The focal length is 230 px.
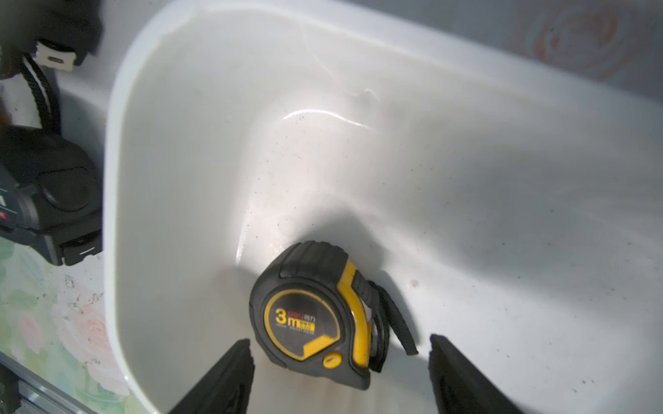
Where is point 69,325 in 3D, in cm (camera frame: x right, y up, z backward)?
(-24.6, -9.8, -21.7)

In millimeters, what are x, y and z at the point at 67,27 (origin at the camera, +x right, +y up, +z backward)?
(-137, 89, -120)

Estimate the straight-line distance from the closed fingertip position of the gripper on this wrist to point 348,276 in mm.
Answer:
28

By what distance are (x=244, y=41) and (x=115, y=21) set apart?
132mm

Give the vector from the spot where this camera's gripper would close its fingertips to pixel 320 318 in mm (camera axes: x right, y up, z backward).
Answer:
(-6, 5, -13)

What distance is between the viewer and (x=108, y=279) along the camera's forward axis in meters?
0.087

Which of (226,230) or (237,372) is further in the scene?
(226,230)

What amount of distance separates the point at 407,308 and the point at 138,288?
132mm

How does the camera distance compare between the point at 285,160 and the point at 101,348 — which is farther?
the point at 101,348

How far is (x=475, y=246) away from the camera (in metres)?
0.118

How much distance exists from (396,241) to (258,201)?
8.2 cm

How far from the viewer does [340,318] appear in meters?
0.105

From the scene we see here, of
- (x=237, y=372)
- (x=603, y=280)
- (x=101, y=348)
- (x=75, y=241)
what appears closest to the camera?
(x=237, y=372)

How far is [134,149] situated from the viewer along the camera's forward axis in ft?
0.243

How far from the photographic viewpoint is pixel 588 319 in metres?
0.115

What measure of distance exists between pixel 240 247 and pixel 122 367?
72mm

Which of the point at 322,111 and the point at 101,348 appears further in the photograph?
the point at 101,348

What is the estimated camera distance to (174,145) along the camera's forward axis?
0.084 metres

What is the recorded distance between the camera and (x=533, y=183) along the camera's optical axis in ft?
0.347

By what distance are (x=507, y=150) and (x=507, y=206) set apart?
0.080 feet

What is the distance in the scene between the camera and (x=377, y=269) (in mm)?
133

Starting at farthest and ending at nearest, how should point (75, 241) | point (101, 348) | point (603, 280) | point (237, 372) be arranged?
point (101, 348), point (75, 241), point (603, 280), point (237, 372)

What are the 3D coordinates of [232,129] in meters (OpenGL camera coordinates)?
(-0.045, 0.035, -0.105)

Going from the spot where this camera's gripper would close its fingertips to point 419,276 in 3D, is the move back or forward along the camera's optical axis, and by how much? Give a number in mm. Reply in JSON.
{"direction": "forward", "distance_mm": 34}

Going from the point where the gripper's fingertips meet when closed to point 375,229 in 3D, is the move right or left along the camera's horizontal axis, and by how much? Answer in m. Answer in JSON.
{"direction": "right", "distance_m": 0.023}

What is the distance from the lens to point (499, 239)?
0.115 metres

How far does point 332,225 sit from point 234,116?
2.75 inches
